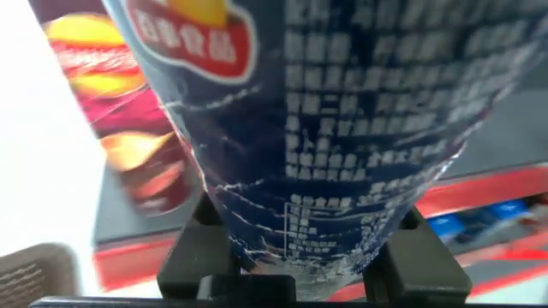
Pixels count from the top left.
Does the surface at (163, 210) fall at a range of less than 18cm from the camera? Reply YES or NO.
NO
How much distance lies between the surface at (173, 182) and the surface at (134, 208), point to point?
Straight line: 4.6cm.
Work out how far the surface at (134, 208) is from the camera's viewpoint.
It's 25.3cm away.
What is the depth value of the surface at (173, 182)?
That's 24.6cm.
